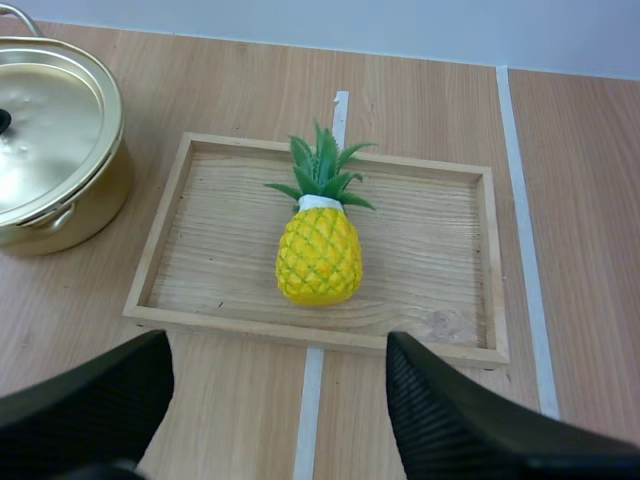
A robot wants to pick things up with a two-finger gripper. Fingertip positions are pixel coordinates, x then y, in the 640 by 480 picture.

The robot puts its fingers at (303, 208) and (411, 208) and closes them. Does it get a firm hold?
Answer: No

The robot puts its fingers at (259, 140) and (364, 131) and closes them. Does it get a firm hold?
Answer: No

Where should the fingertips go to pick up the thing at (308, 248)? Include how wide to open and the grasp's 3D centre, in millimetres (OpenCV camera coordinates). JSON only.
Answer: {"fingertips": [[271, 225], [387, 212]], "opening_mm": 86, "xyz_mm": [5, -18, 285]}

